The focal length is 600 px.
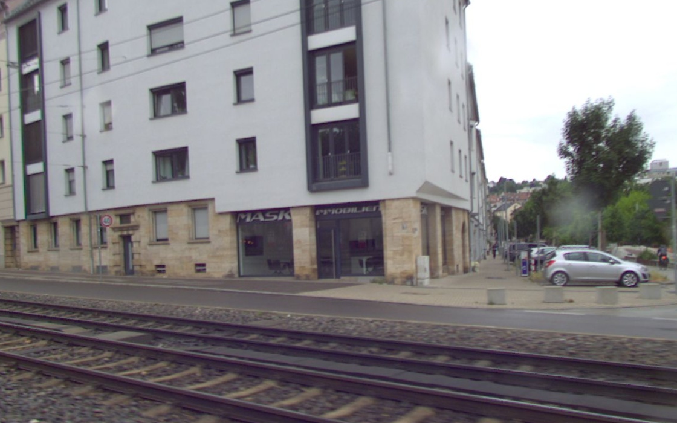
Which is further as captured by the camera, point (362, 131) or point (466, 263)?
point (466, 263)

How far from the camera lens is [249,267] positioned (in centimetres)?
3028

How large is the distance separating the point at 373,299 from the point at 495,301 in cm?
366

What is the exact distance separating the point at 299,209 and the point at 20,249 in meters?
22.3

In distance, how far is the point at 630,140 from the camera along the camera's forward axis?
87.1 ft

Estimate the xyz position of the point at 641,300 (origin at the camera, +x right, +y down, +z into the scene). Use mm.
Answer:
(8788, 2534, 17763)

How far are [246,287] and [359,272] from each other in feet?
26.5

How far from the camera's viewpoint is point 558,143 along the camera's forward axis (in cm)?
2784

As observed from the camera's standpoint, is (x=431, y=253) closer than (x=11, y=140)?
Yes

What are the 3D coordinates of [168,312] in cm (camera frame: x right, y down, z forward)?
(-435, 251, 1522)

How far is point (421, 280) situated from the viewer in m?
23.8

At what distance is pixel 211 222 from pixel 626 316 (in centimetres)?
1903

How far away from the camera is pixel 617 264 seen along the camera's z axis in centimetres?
2373

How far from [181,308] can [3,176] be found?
102 ft

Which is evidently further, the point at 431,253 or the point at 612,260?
the point at 431,253

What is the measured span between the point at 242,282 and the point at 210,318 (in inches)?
474

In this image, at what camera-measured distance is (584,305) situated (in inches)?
657

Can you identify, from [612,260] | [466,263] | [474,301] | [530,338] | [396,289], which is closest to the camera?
[530,338]

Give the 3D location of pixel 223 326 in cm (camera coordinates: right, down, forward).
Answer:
(-232, 225, 1205)

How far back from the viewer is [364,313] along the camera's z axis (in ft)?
47.6

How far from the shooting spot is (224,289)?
908 inches

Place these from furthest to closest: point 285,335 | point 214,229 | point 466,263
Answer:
point 466,263 > point 214,229 > point 285,335

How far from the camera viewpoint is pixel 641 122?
26717 millimetres
